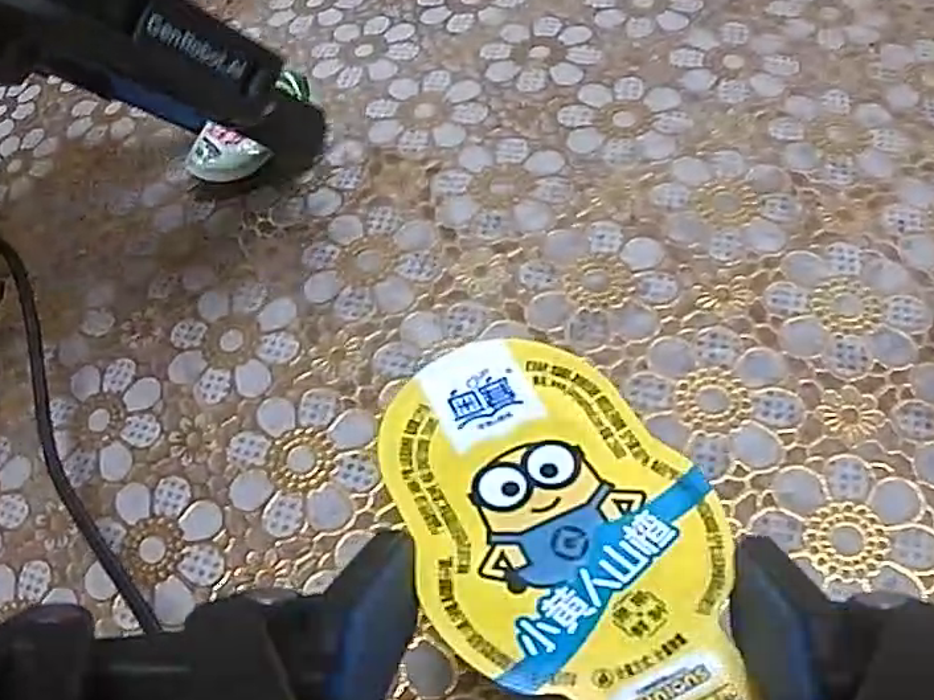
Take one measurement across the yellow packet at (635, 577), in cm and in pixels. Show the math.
True span ≈ 4.3 cm
Edge pixels: (522, 693), (714, 497)
Span in the image = sqrt((714 - 522)^2 + (693 - 497)^2) = 274 px
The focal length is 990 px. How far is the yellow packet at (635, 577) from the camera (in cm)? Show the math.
Depth = focal length * true span / span in the image = 990 * 4.3 / 274 = 15.5 cm
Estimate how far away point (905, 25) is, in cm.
32.4
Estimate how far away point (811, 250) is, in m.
0.27
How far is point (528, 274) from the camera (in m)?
0.27
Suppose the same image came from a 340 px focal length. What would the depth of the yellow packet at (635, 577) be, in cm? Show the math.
Depth = focal length * true span / span in the image = 340 * 4.3 / 274 = 5.3 cm
